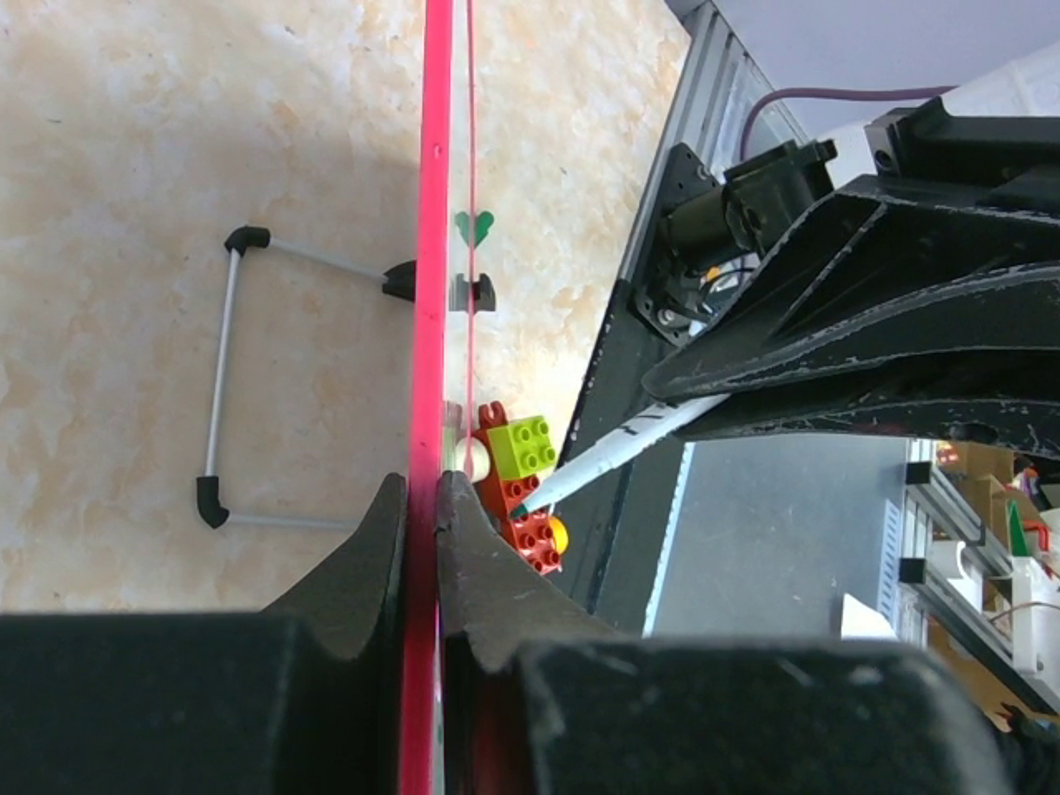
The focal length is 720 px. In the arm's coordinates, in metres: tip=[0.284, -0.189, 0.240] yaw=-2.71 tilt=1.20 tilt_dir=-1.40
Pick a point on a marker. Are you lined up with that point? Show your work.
Marker: pixel (660, 418)
Where the gripper would land, going straight down: (154, 538)
Gap right in the image ≈ 0.093 m
Gap up in the image ≈ 0.030 m
Image right, in the arm's axes = (cos(yaw), sin(yaw)) = (cos(-2.71), sin(-2.71)) = (-0.908, -0.418)
Image up, in the arm's axes = (-sin(yaw), cos(yaw)) = (0.418, -0.908)
Move = gap right × image right + gap up × image up = 0.093 × (-0.908, -0.418) + 0.030 × (0.418, -0.908) = (-0.072, -0.066) m
Goal = tip + move = (0.284, -0.189) + (-0.072, -0.066) = (0.212, -0.255) m
Distance to move = √((-0.072)² + (-0.066)²) = 0.098 m
Lined up (within 0.02 m)? 0.098 ≥ 0.02, so no
